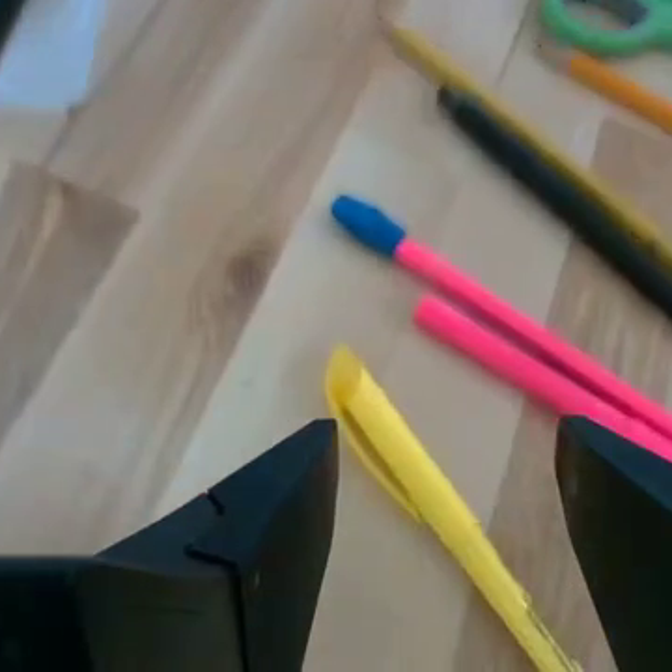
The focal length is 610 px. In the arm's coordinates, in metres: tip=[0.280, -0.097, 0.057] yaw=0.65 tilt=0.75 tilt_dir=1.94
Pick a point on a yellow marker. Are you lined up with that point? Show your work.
Yellow marker: pixel (394, 456)
Going straight down, the gripper lands at: (373, 492)
Gap right in the image ~ 0.004 m
Gap up in the image ~ 0.009 m
Image right, in the arm's axes = (cos(yaw), sin(yaw)) = (cos(0.65), sin(0.65)) = (0.796, 0.605)
Image up, in the arm's axes = (-sin(yaw), cos(yaw)) = (-0.605, 0.796)
Move = gap right * image right + gap up * image up = 0.004 * (0.796, 0.605) + 0.009 * (-0.605, 0.796) = (-0.002, 0.010) m
Target = tip + move = (0.280, -0.097) + (-0.002, 0.010) = (0.278, -0.087) m
Length of the move = sqrt((-0.002)**2 + 0.010**2) = 0.010 m
Lined up (within 0.02 m)? 0.010 < 0.02, so yes
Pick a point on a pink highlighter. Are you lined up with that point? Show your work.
Pink highlighter: pixel (523, 353)
Going straight down, the gripper lands at: (373, 492)
Gap right in the image ~ 0.046 m
Gap up in the image ~ 0.043 m
Image right, in the arm's axes = (cos(yaw), sin(yaw)) = (cos(0.65), sin(0.65)) = (0.796, 0.605)
Image up, in the arm's axes = (-sin(yaw), cos(yaw)) = (-0.605, 0.796)
Move = gap right * image right + gap up * image up = 0.046 * (0.796, 0.605) + 0.043 * (-0.605, 0.796) = (0.011, 0.062) m
Target = tip + move = (0.280, -0.097) + (0.011, 0.062) = (0.291, -0.035) m
Length of the move = sqrt(0.011**2 + 0.062**2) = 0.063 m
Lined up (within 0.02 m)? 0.063 >= 0.02, so no
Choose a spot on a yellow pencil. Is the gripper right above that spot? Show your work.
Yellow pencil: pixel (443, 71)
Going straight down, the gripper lands at: (373, 492)
Gap right in the image ~ 0.022 m
Gap up in the image ~ 0.149 m
Image right, in the arm's axes = (cos(yaw), sin(yaw)) = (cos(0.65), sin(0.65)) = (0.796, 0.605)
Image up, in the arm's axes = (-sin(yaw), cos(yaw)) = (-0.605, 0.796)
Move = gap right * image right + gap up * image up = 0.022 * (0.796, 0.605) + 0.149 * (-0.605, 0.796) = (-0.073, 0.132) m
Target = tip + move = (0.280, -0.097) + (-0.073, 0.132) = (0.207, 0.035) m
Length of the move = sqrt((-0.073)**2 + 0.132**2) = 0.151 m
Lined up (within 0.02 m)? 0.151 >= 0.02, so no
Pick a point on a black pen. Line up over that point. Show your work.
Black pen: pixel (585, 215)
Going straight down, the gripper lands at: (373, 492)
Gap right in the image ~ 0.071 m
Gap up in the image ~ 0.093 m
Image right, in the arm's axes = (cos(yaw), sin(yaw)) = (cos(0.65), sin(0.65)) = (0.796, 0.605)
Image up, in the arm's axes = (-sin(yaw), cos(yaw)) = (-0.605, 0.796)
Move = gap right * image right + gap up * image up = 0.071 * (0.796, 0.605) + 0.093 * (-0.605, 0.796) = (0.000, 0.117) m
Target = tip + move = (0.280, -0.097) + (0.000, 0.117) = (0.280, 0.020) m
Length of the move = sqrt(0.000**2 + 0.117**2) = 0.117 m
Lined up to begin with (within 0.02 m)? 0.117 >= 0.02, so no
